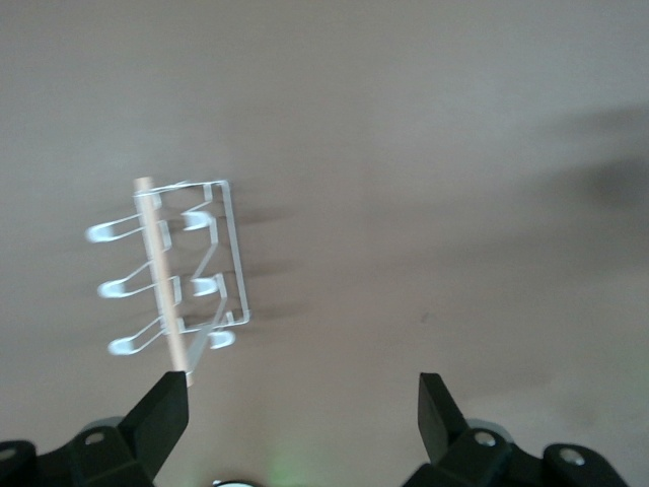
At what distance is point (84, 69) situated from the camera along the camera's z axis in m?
0.551

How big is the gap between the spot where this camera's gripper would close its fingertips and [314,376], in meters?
0.539

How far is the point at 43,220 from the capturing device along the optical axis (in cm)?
58.1

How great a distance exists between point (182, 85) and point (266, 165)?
6.50 inches

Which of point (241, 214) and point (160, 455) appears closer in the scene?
point (160, 455)

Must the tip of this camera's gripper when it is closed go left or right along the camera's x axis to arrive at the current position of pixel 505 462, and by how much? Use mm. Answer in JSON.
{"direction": "right", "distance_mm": 55}

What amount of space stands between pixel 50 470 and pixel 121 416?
0.656m

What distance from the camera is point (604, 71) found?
2.099 ft

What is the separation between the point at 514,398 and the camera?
73.5 centimetres

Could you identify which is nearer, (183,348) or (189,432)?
(183,348)

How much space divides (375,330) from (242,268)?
248mm

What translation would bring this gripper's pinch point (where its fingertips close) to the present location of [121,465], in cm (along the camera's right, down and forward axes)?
(-3.8, -1.2, -7.4)

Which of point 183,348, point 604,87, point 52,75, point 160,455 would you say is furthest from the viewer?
point 604,87

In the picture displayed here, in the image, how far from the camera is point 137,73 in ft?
1.835

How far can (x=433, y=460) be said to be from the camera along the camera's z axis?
12.9 cm

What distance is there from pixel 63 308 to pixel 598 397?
0.971 m

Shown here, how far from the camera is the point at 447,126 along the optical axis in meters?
0.626

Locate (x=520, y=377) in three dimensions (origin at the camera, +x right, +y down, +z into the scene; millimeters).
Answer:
(360, 243, 728)

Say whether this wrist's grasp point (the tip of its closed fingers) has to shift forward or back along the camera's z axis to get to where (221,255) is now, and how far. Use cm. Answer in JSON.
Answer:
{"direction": "forward", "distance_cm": 45.5}

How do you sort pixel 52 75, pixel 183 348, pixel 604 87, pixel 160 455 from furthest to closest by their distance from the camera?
pixel 604 87 > pixel 52 75 > pixel 183 348 > pixel 160 455

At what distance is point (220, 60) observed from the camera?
569 mm

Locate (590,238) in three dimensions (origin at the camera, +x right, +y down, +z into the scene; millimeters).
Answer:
(468, -16, 693)

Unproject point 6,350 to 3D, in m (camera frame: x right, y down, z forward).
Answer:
(-0.502, 0.160, 0.609)

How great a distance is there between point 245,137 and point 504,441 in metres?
0.561

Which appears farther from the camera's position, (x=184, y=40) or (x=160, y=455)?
(x=184, y=40)

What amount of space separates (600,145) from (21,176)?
917mm

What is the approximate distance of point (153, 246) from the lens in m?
0.432
